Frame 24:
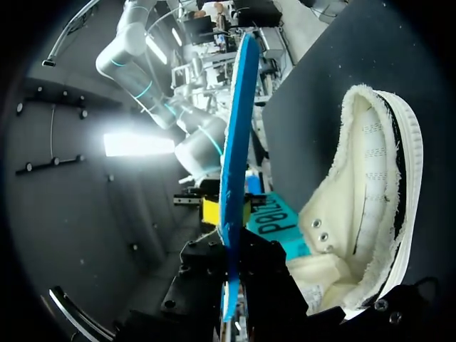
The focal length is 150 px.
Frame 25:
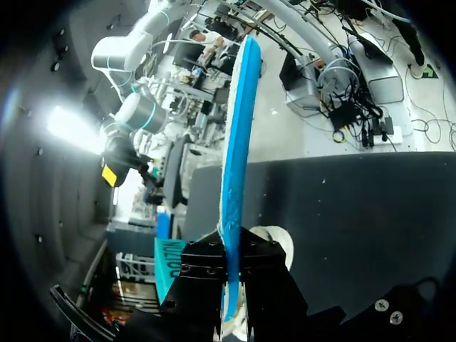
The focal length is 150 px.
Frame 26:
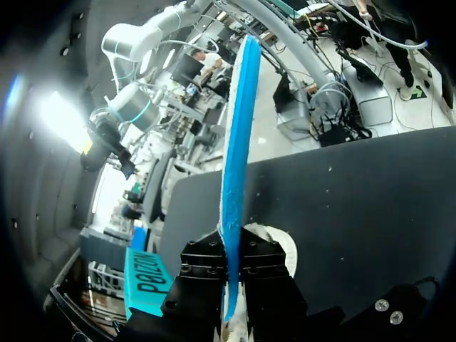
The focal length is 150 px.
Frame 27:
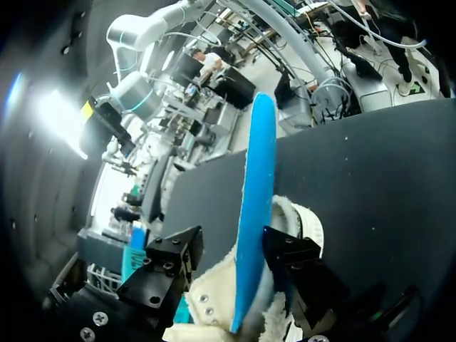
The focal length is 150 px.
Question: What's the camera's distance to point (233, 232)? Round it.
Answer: about 25 centimetres

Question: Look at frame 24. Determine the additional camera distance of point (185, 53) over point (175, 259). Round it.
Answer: about 89 centimetres

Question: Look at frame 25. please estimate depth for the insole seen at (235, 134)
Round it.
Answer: about 7 centimetres

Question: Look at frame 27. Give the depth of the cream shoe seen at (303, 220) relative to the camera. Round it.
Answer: about 12 centimetres

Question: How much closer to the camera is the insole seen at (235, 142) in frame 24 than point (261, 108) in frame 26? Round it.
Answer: 165 centimetres

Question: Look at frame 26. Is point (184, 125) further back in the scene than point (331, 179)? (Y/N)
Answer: Y

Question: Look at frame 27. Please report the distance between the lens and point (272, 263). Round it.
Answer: about 8 centimetres

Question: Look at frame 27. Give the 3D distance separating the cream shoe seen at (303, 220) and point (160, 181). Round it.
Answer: about 123 centimetres

